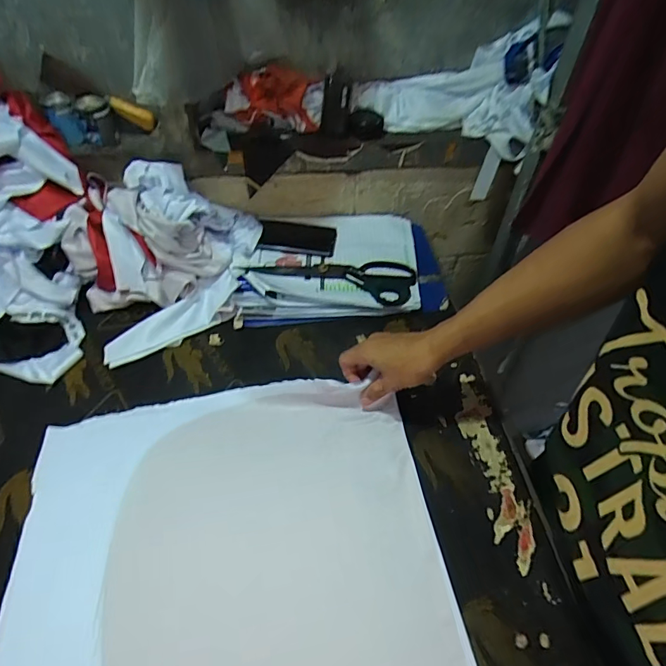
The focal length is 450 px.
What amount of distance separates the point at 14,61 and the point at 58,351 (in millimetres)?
419

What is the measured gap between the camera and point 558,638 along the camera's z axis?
0.449 m

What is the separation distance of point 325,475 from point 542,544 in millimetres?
258

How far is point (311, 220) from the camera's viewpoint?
0.856m

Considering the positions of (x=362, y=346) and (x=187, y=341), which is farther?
(x=187, y=341)

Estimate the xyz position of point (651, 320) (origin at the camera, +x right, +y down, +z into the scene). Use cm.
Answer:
(19.0, -0.7, 27.1)

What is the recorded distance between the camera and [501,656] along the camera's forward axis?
17.35 inches

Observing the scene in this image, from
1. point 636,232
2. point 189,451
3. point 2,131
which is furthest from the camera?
point 2,131

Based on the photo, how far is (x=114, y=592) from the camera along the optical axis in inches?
18.11

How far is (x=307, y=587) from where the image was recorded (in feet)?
1.607

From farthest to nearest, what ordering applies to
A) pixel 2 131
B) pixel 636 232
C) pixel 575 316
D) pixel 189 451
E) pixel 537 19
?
pixel 537 19 → pixel 2 131 → pixel 189 451 → pixel 575 316 → pixel 636 232

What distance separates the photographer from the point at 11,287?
2.162ft

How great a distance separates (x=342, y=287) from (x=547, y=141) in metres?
0.391

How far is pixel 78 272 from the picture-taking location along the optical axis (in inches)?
27.96

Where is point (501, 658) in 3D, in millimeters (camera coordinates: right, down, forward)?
(163, 316, 440)

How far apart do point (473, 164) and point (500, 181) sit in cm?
6.7

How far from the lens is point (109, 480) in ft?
1.806

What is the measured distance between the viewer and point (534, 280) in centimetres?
47.6

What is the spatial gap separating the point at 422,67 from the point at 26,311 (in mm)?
739

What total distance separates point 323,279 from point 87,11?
47.7 cm

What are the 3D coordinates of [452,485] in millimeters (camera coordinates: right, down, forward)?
(145, 186, 551)

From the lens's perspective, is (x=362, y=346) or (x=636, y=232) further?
(x=362, y=346)

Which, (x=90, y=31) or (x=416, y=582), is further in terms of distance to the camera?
(x=90, y=31)
